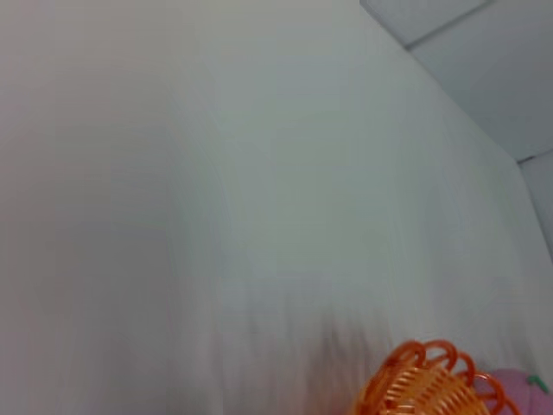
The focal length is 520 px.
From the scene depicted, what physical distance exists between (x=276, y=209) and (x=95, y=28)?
110 mm

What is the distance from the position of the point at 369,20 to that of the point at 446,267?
0.737 ft

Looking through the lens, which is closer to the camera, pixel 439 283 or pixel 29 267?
pixel 29 267

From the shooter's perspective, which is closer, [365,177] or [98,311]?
[98,311]

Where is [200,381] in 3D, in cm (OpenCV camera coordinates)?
(-2.4, 5.9, 18.2)

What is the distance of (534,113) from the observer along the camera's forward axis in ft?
2.168

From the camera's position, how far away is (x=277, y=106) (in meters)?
0.289

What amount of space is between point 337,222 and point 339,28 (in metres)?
0.178

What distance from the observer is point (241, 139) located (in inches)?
9.85

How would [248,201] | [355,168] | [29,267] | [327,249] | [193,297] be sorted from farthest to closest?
[355,168], [327,249], [248,201], [193,297], [29,267]

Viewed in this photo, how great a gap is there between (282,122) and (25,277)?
17.2 centimetres

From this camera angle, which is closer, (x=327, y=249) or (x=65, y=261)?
(x=65, y=261)

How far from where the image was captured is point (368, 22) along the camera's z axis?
46.3 centimetres

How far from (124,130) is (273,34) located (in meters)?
0.151

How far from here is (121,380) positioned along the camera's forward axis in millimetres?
159

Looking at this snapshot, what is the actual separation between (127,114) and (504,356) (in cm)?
38.4

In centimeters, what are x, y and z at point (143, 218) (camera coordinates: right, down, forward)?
(-4.5, 0.3, 18.7)

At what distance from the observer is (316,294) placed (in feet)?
0.842

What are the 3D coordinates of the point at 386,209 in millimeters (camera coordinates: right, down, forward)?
(79, 0, 358)

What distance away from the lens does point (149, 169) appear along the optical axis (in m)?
0.197

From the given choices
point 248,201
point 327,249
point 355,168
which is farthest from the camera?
point 355,168

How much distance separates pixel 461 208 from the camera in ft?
1.623

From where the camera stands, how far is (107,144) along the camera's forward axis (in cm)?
18.5
